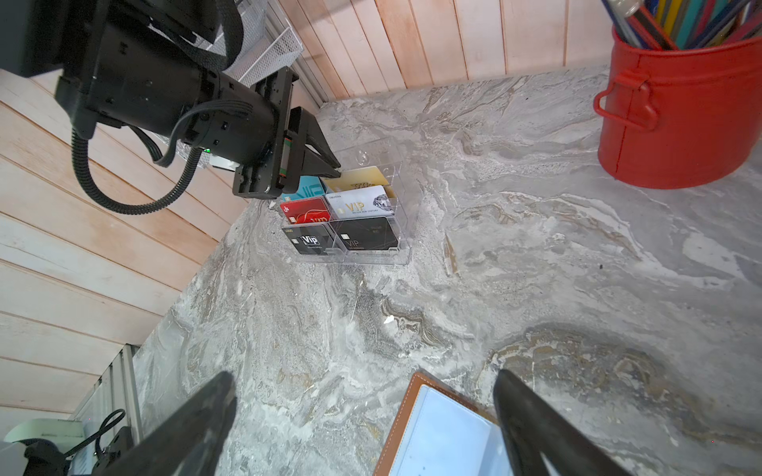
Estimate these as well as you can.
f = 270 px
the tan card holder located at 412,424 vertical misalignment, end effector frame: Down 14.6 cm.
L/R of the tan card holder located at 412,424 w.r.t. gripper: Right.
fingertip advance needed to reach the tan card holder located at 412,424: 6.9 cm.
